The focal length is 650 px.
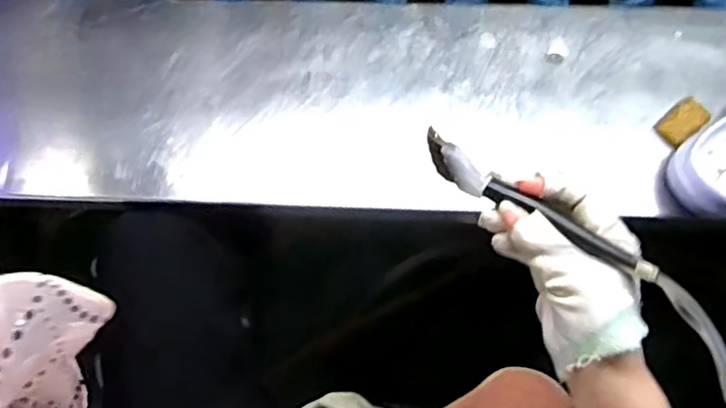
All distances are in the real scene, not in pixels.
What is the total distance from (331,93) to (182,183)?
18.2 cm

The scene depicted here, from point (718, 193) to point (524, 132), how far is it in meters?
0.187

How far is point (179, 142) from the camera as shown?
2.209 ft

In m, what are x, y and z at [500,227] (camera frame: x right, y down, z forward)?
(0.089, 0.016, 0.426)

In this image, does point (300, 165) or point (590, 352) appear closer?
point (590, 352)

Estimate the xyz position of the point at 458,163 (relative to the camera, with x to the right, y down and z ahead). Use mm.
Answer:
(62, -27, 428)

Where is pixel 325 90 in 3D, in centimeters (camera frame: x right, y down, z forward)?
(-4.0, -12.1, 68.9)

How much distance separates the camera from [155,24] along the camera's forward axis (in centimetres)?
70.6

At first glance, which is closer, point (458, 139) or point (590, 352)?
point (590, 352)

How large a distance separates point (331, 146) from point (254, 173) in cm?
8.5

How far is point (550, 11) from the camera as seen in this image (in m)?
0.716

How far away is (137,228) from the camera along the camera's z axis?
2.198 feet

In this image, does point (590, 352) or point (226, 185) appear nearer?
point (590, 352)

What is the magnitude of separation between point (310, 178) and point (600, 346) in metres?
0.364

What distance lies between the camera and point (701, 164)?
63.9 centimetres

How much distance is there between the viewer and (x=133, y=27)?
0.706 meters

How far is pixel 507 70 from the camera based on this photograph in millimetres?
694

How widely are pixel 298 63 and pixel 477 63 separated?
0.190 m

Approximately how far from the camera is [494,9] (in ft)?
2.342

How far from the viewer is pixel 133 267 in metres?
0.672

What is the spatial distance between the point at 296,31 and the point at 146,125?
189mm
